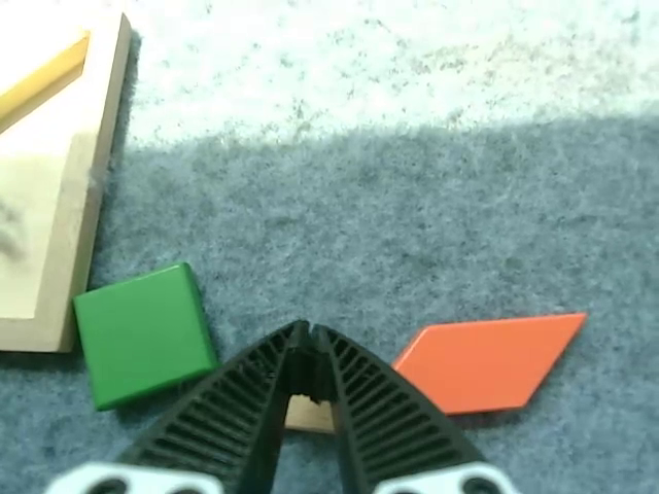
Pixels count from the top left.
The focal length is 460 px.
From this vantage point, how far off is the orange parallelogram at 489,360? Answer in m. 0.134 m
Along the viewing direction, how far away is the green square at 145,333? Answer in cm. 13.6 cm
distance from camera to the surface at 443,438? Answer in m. 0.085 m
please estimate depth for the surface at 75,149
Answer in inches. 6.0 in
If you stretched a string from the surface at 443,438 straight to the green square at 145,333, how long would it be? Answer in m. 0.092 m
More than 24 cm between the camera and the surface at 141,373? No
